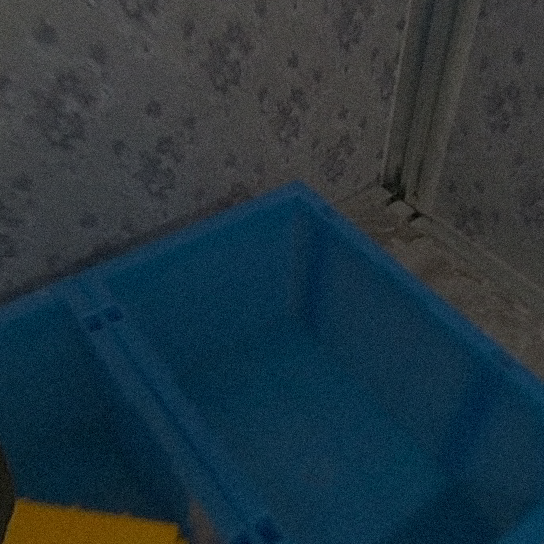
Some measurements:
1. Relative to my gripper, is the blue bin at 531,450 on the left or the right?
right
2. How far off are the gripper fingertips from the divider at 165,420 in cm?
19.6
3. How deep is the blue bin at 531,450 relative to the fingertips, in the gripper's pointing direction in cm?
16.7
